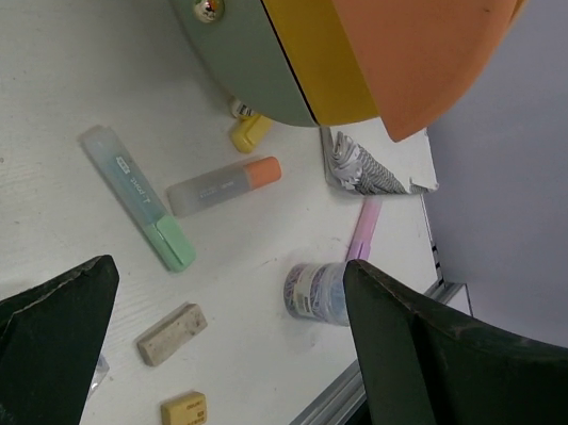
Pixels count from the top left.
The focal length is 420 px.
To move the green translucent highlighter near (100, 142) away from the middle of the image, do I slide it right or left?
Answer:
Left
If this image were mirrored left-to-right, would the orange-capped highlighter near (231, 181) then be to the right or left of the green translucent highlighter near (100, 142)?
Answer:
Left
